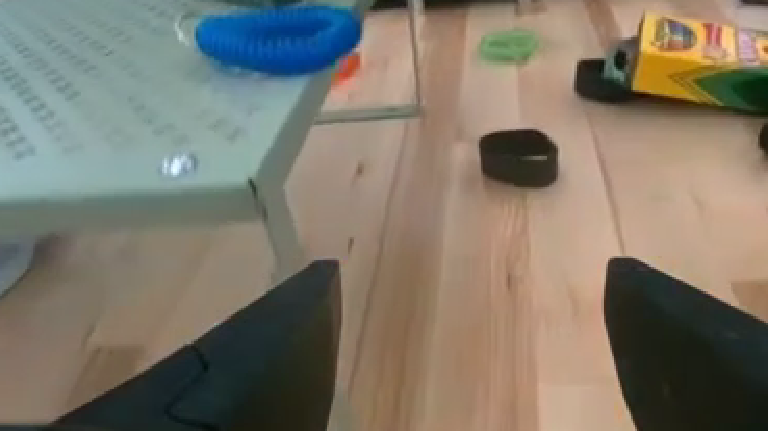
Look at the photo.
The yellow-orange crayon box at column 712, row 63 lands on which side, left or right, if the image is flipped side-to-side? left
To move the yellow-orange crayon box at column 712, row 63 away from the middle of the image, do I slide it right or left? right
